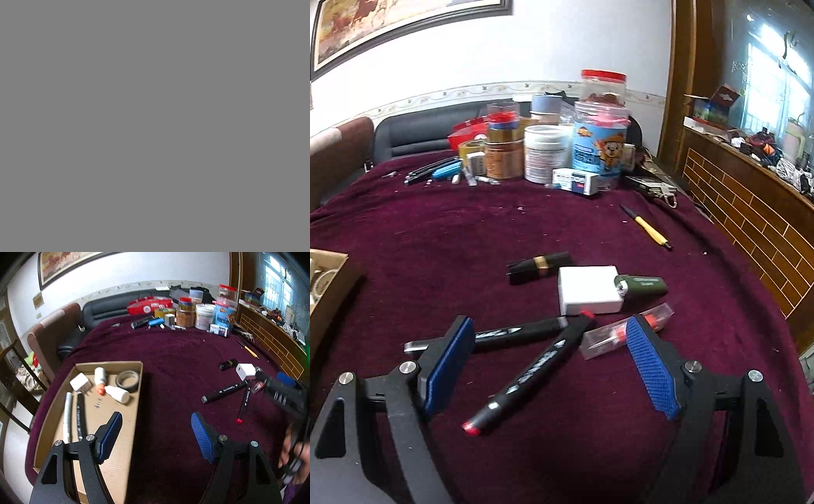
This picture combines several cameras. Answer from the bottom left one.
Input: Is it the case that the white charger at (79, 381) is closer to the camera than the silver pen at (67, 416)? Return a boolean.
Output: False
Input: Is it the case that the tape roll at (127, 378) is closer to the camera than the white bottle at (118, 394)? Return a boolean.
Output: False
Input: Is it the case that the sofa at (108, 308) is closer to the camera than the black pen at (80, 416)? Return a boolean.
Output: False
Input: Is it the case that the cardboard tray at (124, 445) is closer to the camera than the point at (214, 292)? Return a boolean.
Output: True
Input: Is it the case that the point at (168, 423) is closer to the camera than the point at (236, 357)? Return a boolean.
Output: True
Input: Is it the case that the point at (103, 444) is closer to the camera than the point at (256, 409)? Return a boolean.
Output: True
